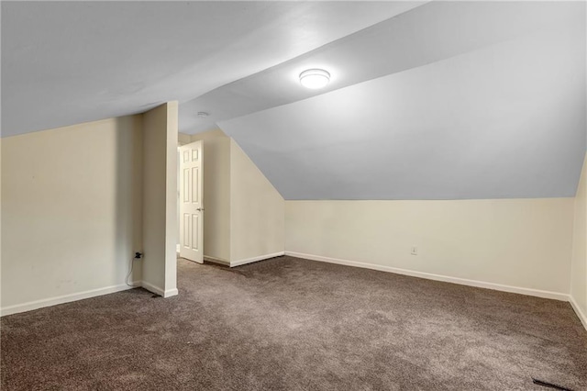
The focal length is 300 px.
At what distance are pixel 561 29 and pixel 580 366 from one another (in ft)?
7.00

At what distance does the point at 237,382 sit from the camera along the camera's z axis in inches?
67.6

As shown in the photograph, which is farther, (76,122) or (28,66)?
(76,122)

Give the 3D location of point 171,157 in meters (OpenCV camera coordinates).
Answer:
(-1.31, -0.41, 3.19)

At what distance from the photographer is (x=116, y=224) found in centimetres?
336

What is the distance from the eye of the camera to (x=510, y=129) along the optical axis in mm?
2740

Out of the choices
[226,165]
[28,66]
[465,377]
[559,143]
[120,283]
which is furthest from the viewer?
[226,165]

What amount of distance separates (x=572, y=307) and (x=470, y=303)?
3.15 feet

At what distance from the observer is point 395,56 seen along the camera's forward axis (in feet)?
7.34

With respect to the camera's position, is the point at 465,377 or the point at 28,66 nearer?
the point at 28,66

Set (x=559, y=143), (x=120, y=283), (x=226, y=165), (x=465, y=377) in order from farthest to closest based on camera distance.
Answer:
(x=226, y=165), (x=120, y=283), (x=559, y=143), (x=465, y=377)

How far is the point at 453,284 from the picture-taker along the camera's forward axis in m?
3.72

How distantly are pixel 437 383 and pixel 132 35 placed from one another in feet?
7.94

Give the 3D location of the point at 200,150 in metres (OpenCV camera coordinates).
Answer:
(-1.46, -0.71, 4.68)

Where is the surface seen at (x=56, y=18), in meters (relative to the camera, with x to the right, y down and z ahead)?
(-0.85, -0.63, 1.07)

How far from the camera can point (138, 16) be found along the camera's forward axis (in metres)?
1.19

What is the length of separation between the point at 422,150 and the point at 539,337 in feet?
6.42

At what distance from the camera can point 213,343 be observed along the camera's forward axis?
2.17 meters

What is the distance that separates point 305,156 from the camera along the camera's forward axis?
421 cm

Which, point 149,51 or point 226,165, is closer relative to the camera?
point 149,51

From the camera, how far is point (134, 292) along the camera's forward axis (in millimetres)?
3307

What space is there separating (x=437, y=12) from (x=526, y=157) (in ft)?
6.68

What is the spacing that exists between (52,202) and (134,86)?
5.27 feet
